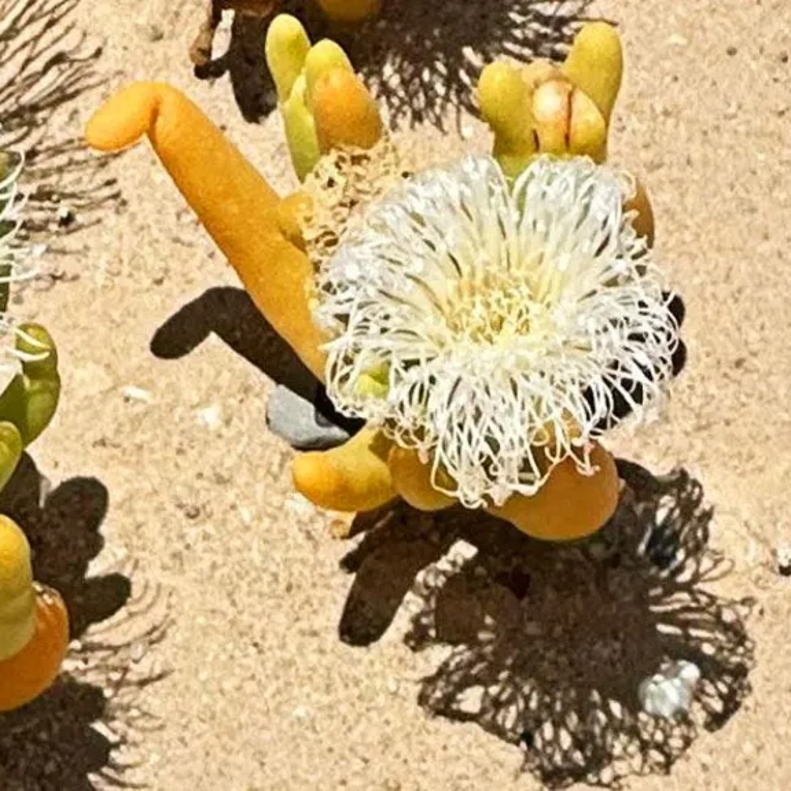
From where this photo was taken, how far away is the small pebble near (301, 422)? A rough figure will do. About 30 cm.
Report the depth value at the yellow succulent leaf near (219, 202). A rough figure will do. About 28 cm.
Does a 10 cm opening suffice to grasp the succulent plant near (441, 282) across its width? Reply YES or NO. YES.
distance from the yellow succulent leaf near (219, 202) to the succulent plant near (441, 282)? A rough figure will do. About 3 cm.
